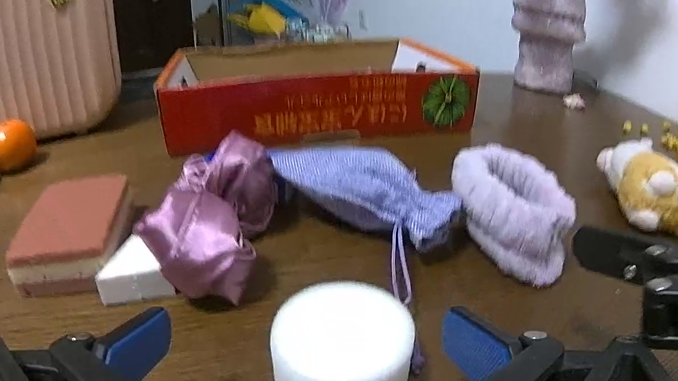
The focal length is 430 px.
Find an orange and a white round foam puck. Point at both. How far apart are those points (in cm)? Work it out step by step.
Orange: pixel (10, 144), depth ≈ 37.6 cm
White round foam puck: pixel (340, 341), depth ≈ 15.6 cm
Difference across the image ≈ 35.2 cm
Depth difference = 37.6 - 15.6 = 22.0 cm
Total distance = sqrt(difference across the image^2 + depth difference^2) = sqrt(35.2^2 + 22.0^2) = 41.5 cm
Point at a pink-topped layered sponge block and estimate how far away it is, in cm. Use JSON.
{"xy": [80, 222], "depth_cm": 24.1}
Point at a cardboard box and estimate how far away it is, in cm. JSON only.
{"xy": [296, 93], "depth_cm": 38.9}
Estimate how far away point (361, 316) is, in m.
0.165
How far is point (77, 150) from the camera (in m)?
0.436
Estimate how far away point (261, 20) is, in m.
2.493
